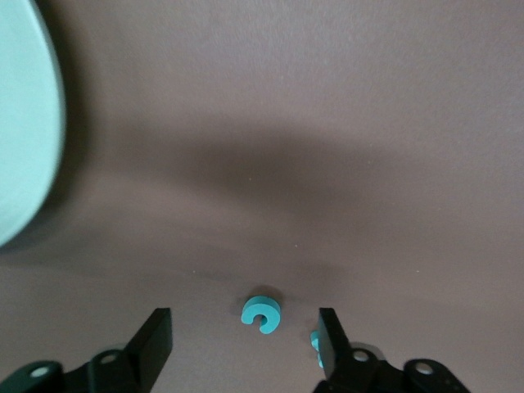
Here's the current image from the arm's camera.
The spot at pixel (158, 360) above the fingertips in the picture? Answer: no
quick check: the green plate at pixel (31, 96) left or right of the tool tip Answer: left
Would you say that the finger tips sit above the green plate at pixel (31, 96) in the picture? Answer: no
